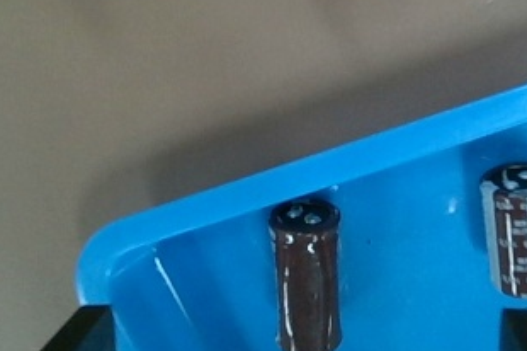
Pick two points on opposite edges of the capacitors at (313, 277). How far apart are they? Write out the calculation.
Real span ≈ 2.5 cm
Edge pixels: (278, 278), (339, 277)
Span in pixels = √((339 − 278)² + (278 − 277)²) = 61 px
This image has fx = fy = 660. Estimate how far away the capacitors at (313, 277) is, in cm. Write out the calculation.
Distance from the camera = focal length × real span / span in pixels = 660 × 2.5 / 61 = 27.0 cm
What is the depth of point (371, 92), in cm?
26.8
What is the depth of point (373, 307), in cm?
29.8
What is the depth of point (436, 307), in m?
0.29
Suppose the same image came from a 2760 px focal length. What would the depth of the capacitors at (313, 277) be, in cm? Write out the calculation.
Distance from the camera = focal length × real span / span in pixels = 2760 × 2.5 / 61 = 113.1 cm
